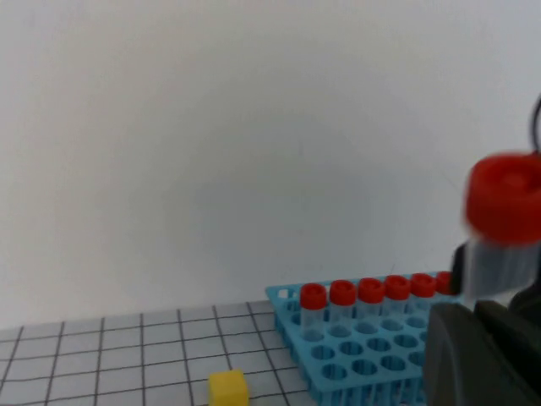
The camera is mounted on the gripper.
Of the yellow cube seen at <229, 389> and point <282, 210>, which is a longer way from the camera?
point <282, 210>
Which one is closer up, point <271, 388> or point <387, 75>?
point <271, 388>
Compare point <426, 236> with point <315, 306>: which one is closer to the camera?
point <315, 306>
